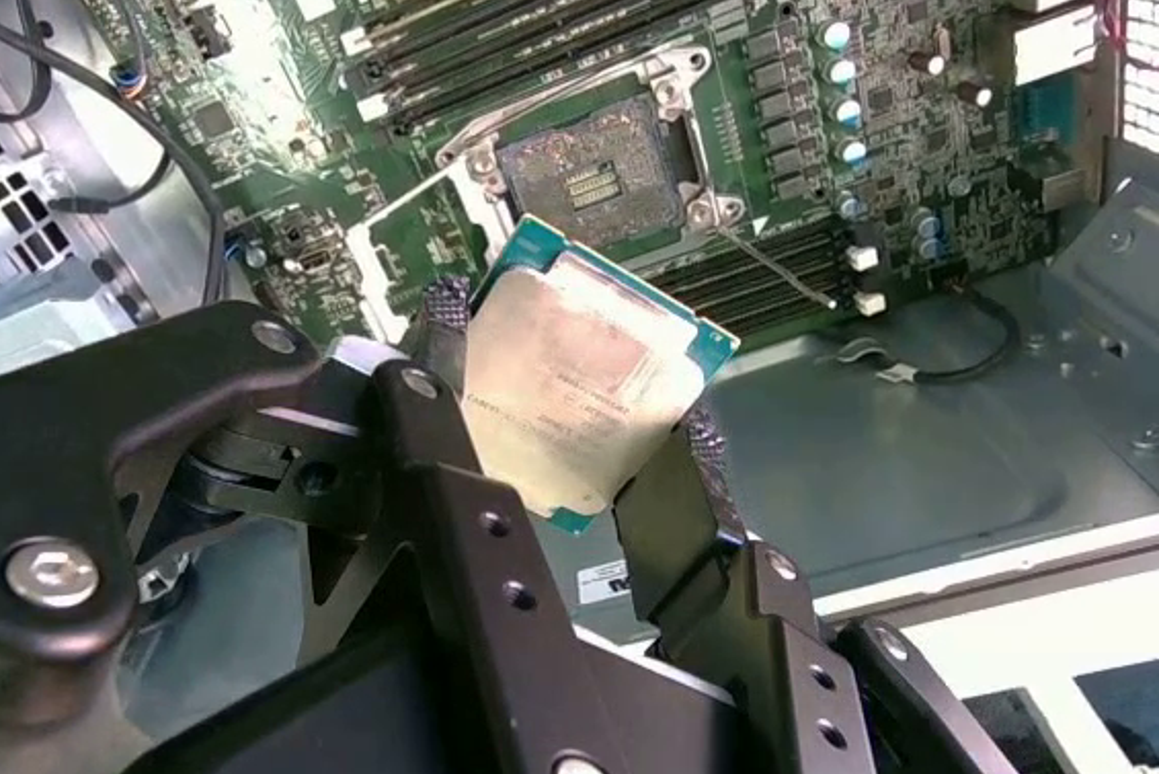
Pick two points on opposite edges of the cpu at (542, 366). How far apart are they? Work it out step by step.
Real size ≈ 4.1 cm
Endpoints: (468, 320), (661, 441)
Apparent size = √((661 − 468)² + (441 − 320)²) = 228 px
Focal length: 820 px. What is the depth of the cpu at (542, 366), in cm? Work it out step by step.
Distance from the camera = focal length × real size ÷ apparent size = 820 × 4.1 ÷ 228 = 14.7 cm
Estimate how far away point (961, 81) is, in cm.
28.1
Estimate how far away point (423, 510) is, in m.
0.09
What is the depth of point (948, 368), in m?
0.29
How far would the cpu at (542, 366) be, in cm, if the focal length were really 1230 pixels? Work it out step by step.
Distance from the camera = focal length × real size ÷ apparent size = 1230 × 4.1 ÷ 228 = 22.1 cm
